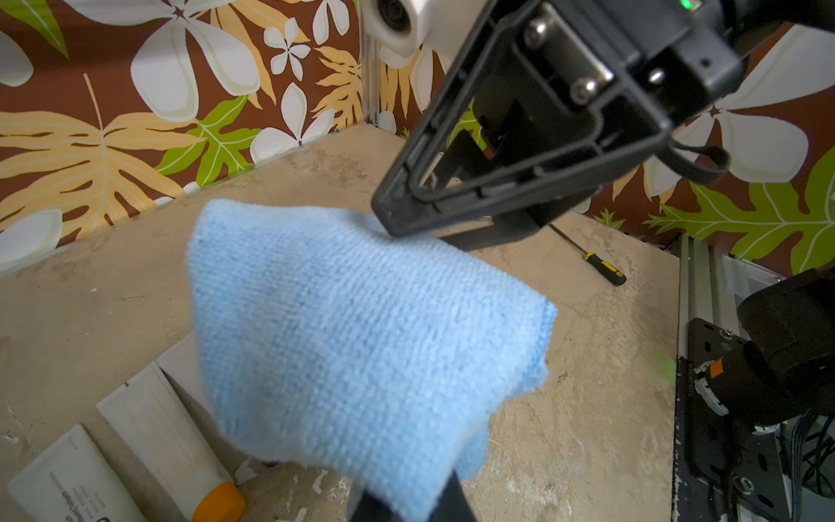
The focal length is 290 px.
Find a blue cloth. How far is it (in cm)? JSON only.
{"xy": [369, 339], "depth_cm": 6.4}
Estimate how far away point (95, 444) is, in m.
0.250
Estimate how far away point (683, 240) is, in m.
0.522
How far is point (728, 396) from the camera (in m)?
0.296
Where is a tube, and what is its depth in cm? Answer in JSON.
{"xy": [143, 410], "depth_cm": 26.2}
